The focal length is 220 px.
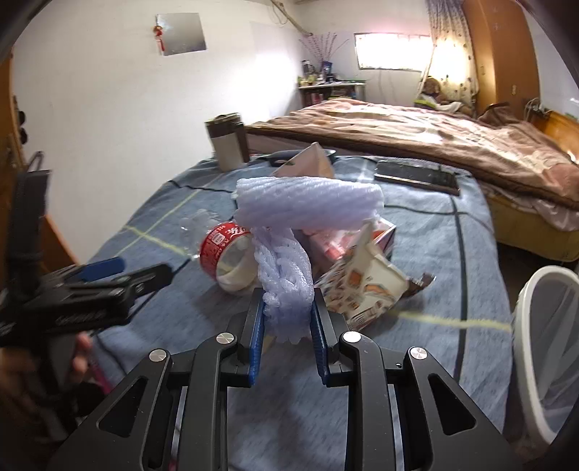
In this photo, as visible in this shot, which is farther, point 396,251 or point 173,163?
point 173,163

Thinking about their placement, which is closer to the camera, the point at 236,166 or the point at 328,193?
the point at 328,193

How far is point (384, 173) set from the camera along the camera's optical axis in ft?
1.128

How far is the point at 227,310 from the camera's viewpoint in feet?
0.645

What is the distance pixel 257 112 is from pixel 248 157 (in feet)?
5.486

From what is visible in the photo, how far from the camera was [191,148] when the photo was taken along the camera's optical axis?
1.370 m

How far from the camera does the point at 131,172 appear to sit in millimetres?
1054

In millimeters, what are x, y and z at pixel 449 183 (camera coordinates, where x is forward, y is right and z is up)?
(292, 282, 96)

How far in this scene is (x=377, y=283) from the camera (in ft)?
0.481

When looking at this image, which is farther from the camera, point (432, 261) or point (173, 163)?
point (173, 163)

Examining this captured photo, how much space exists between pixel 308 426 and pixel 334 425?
17 mm

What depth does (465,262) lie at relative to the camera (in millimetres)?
173

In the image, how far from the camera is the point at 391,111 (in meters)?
1.240

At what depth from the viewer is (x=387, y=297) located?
5.85 inches

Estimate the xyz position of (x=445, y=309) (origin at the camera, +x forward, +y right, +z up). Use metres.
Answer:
(0.149, 0.139, -0.059)

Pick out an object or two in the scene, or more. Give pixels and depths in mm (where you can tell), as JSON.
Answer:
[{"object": "crumpled paper carton", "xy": [366, 283], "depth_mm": 145}, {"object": "liner", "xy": [546, 348]}, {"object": "phone", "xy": [416, 178], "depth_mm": 319}]

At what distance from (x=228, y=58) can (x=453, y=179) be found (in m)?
1.855

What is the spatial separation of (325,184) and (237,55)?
200.5 cm
